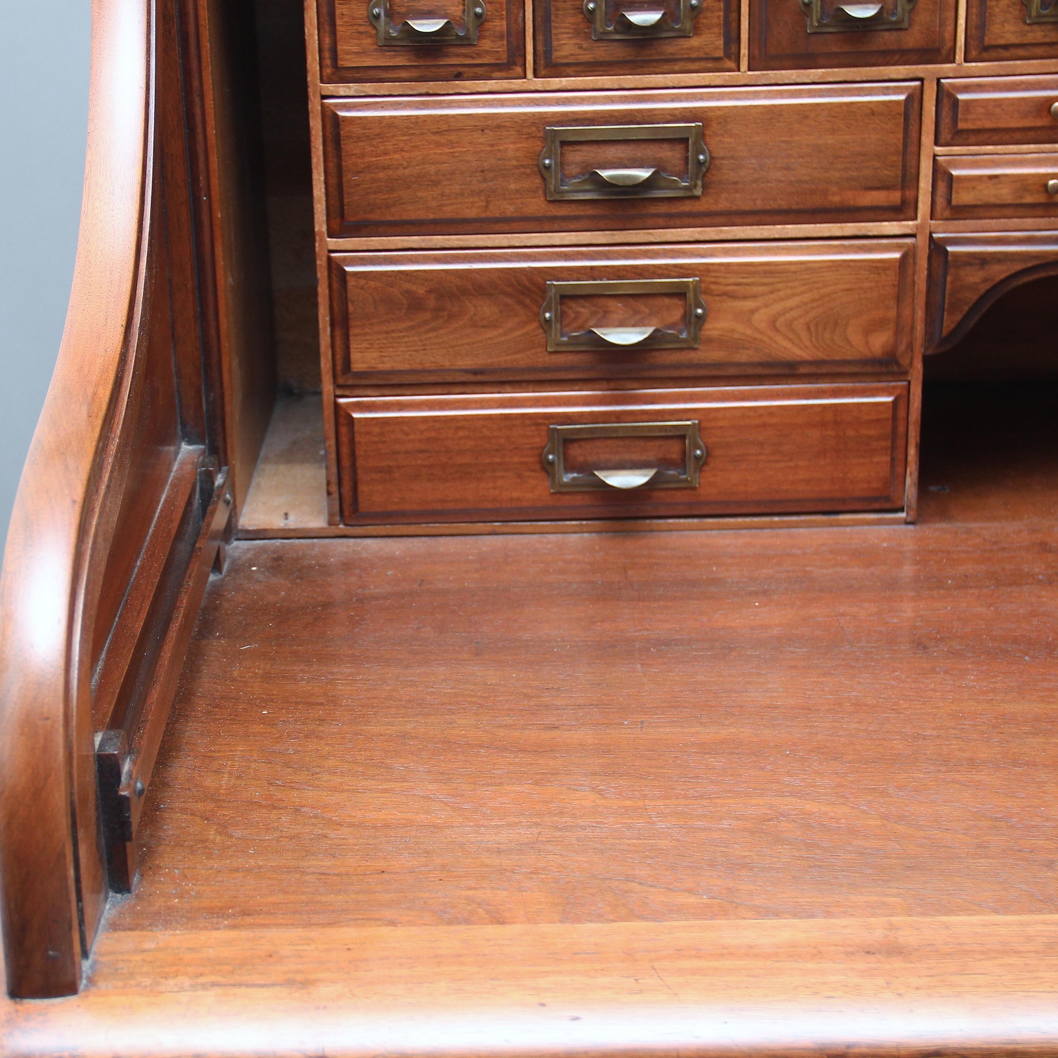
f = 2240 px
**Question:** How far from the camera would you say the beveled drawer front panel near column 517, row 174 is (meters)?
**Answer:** It's roughly 1.052 meters from the lens.

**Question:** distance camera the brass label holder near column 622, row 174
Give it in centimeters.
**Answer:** The depth is 104.3 centimeters.

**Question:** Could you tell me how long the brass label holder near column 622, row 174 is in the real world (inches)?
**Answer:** Somewhere around 3.1 inches.

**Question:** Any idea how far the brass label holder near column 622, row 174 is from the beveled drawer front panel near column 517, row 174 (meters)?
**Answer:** About 0.050 meters.

